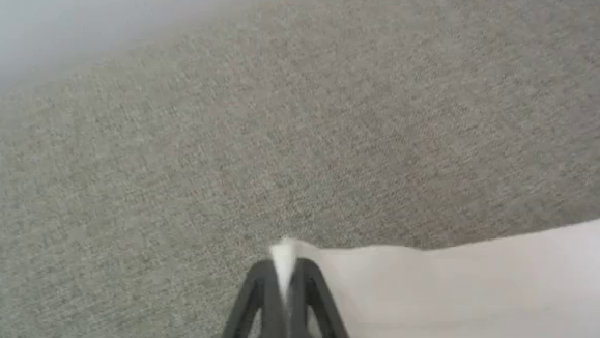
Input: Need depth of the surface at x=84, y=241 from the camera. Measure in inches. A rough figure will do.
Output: 6
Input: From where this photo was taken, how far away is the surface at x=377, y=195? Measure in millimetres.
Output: 162
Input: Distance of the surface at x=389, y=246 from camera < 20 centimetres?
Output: yes
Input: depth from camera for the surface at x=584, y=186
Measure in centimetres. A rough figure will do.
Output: 16
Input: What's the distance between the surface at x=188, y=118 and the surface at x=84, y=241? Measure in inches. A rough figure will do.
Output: 2
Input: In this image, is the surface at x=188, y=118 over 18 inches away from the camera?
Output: no
